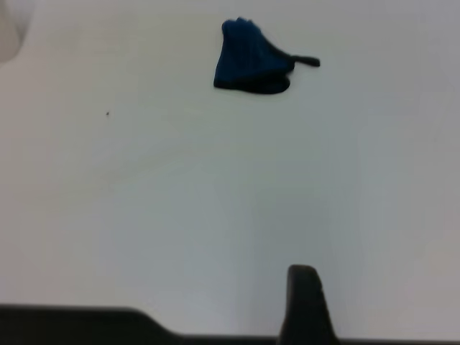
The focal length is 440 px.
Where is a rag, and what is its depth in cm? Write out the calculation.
Position in the image: (247, 57)
Edge pixels: (221, 51), (318, 66)
Span in pixels = √((318 - 221)² + (66 - 51)²) = 98 px
Actual span ≈ 14.0 cm
Depth = focal length · actual span / span in pixels = 440 · 14.0 / 98 = 62.9 cm
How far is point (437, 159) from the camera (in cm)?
55.3
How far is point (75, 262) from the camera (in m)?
0.49
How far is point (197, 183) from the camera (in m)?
0.54
